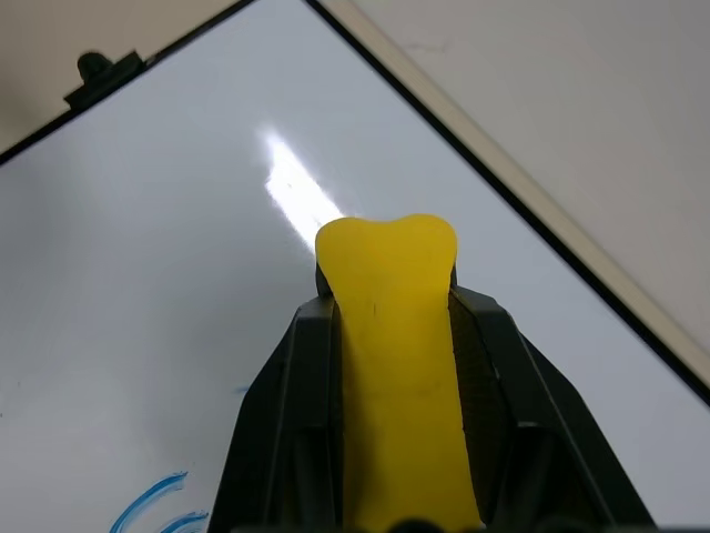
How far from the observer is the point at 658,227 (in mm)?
148

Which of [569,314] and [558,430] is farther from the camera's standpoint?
[569,314]

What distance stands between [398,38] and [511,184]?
74 mm

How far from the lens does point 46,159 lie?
0.522ft

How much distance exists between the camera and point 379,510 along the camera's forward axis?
79mm

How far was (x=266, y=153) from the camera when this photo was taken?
0.155 m

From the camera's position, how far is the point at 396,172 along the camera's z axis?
0.151m

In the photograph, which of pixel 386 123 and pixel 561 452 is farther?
pixel 386 123

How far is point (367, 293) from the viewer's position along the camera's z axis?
95mm

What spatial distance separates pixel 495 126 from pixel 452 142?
0.061 ft

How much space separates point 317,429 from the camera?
0.203 ft

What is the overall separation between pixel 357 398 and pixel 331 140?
9.9 centimetres

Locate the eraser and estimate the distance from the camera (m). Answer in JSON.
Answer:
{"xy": [394, 368], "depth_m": 0.088}

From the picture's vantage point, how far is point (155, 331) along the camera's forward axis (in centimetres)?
13.8

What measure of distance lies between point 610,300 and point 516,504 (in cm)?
9.6

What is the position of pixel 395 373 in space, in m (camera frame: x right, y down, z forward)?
(0.009, 0.021, 0.088)

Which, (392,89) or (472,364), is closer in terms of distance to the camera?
(472,364)

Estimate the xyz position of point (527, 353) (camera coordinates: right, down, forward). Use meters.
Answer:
(0.029, 0.014, 0.071)
